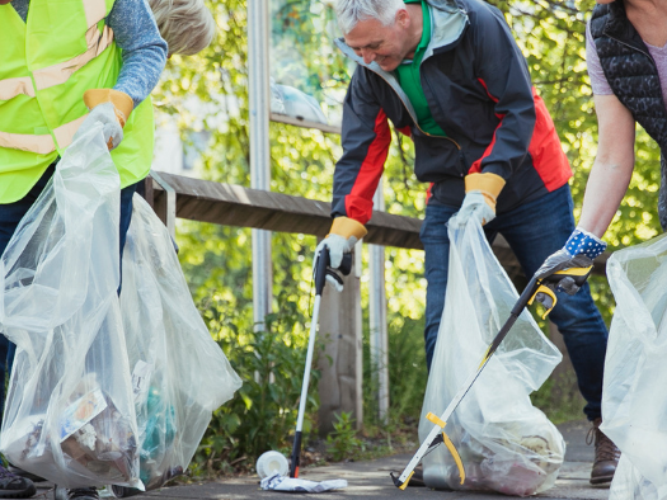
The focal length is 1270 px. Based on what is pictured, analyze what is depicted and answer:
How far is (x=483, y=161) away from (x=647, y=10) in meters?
0.91

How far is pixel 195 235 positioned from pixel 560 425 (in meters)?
4.38

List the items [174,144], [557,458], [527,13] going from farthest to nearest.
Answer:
[174,144], [527,13], [557,458]

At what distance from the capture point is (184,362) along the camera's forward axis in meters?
3.30

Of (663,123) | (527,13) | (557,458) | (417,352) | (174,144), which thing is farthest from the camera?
(174,144)

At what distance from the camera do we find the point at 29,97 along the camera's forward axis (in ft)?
10.3

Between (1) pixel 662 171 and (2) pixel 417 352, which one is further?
(2) pixel 417 352

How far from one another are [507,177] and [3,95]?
1.54 metres

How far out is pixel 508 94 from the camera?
12.9 feet

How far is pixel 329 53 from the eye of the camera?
224 inches

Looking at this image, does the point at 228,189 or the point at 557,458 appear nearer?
the point at 557,458

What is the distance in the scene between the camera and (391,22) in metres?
3.80

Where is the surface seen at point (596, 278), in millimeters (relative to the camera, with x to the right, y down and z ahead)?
(1545, 168, 7399)

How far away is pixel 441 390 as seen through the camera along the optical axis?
3735 millimetres

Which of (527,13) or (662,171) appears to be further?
(527,13)

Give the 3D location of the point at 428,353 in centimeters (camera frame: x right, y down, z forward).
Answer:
(31, 34, 411)

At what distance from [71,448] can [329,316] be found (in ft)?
7.18

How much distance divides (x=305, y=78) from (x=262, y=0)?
46cm

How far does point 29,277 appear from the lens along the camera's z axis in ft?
9.74

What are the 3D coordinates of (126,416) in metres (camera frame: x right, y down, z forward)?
(-0.47, 0.38, 2.92)

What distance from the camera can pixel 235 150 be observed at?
31.4 ft

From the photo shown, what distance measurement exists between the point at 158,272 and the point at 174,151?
11.5m

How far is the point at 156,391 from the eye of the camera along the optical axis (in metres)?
3.11
